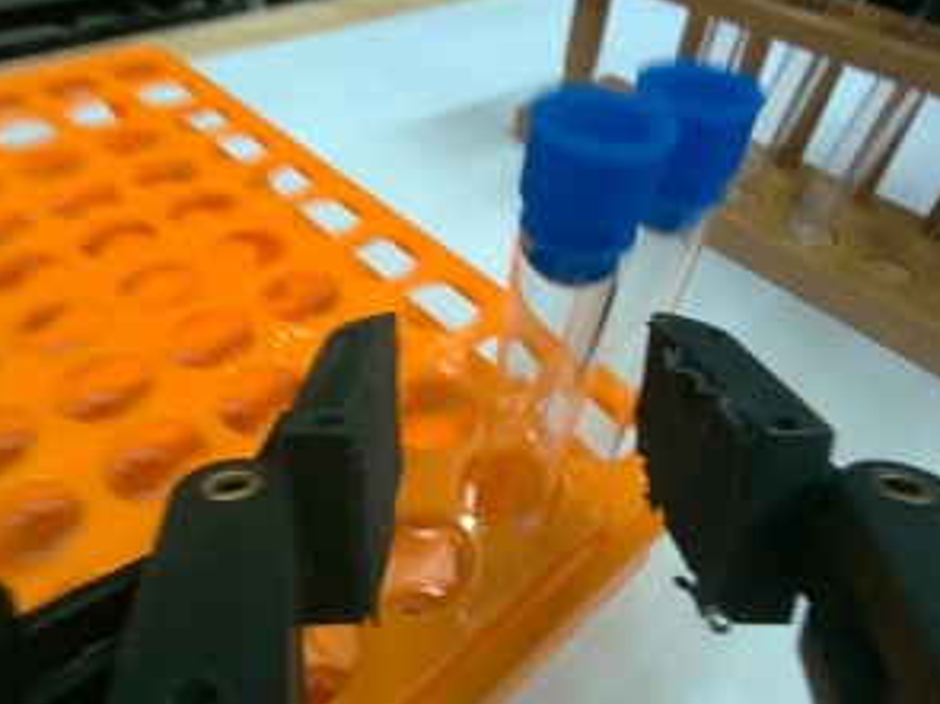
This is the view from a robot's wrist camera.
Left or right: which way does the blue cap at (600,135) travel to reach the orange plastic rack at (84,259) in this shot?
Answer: left
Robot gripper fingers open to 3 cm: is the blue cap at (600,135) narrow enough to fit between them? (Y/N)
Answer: Y
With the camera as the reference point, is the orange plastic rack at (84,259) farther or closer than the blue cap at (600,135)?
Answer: farther
